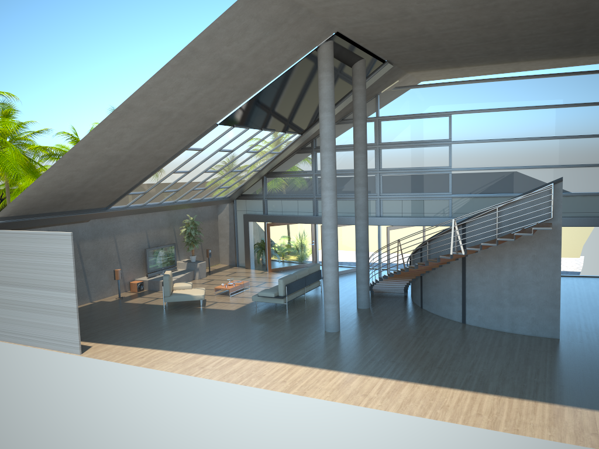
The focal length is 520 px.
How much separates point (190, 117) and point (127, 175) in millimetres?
2834

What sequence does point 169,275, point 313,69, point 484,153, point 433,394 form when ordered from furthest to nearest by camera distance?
1. point 484,153
2. point 169,275
3. point 313,69
4. point 433,394

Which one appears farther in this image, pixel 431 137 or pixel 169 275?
pixel 431 137

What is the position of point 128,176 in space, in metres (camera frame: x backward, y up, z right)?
(-14.06, 1.29, -4.64)

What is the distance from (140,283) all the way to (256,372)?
29.4 feet

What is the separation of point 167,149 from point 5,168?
21.9 feet

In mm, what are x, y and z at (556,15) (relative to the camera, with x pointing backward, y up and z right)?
(-11203, 4516, 5540)

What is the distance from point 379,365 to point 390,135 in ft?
31.9

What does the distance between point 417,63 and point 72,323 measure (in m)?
12.0

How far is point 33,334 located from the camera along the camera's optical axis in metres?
12.3

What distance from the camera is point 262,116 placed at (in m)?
14.5

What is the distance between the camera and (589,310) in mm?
13933

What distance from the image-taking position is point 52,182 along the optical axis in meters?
12.1

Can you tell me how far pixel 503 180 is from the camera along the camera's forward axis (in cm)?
1680

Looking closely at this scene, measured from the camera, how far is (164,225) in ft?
64.3

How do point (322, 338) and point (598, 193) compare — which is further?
point (598, 193)

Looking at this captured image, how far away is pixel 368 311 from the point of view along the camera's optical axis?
1448 cm

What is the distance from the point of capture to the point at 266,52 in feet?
36.6

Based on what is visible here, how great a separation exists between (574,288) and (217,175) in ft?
39.9

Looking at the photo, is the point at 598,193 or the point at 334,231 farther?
the point at 598,193

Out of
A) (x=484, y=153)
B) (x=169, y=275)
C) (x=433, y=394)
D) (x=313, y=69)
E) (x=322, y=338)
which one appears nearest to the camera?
(x=433, y=394)

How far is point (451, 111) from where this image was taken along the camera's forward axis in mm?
17045

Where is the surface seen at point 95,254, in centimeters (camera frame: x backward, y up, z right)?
(-1667, -95, -657)
